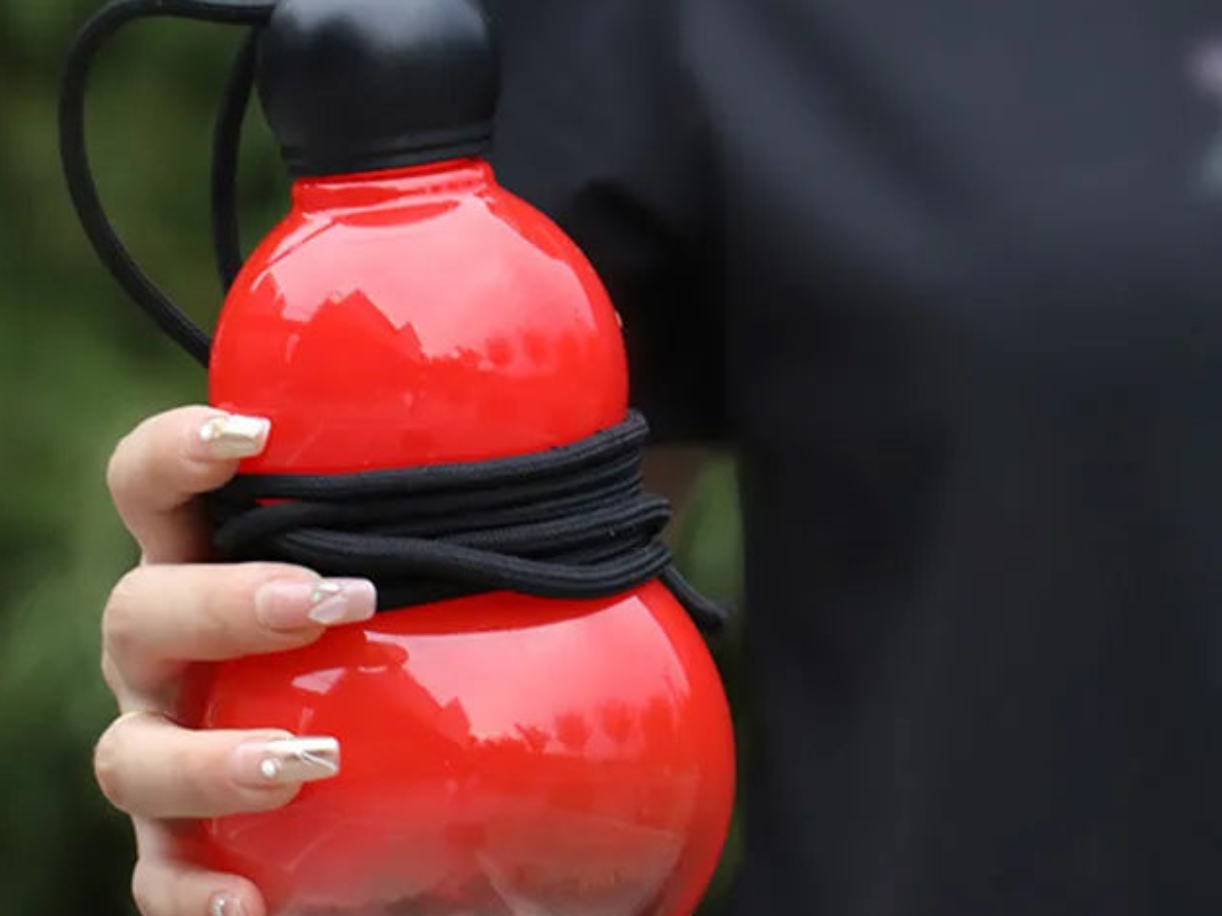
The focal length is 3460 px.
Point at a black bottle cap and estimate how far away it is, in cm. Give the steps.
Pixel: (377, 63)
Edge pixels: (260, 96), (490, 32)
Size in pixels = sqrt((490 - 260)**2 + (96 - 32)**2) = 239 px
Real size ~ 3.5 cm
Distance = focal length * real size / size in pixels = 3460 * 3.5 / 239 = 50.7 cm
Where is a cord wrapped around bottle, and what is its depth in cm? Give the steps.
Pixel: (468, 527)
Edge pixels: (215, 523), (663, 527)
Size in pixels = sqrt((663 - 215)**2 + (527 - 523)**2) = 448 px
Real size ~ 6.4 cm
Distance = focal length * real size / size in pixels = 3460 * 6.4 / 448 = 49.4 cm
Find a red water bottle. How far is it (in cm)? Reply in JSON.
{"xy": [460, 694], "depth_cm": 48.5}
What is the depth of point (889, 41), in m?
0.58
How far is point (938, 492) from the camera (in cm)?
56.7
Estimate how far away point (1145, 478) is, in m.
0.55
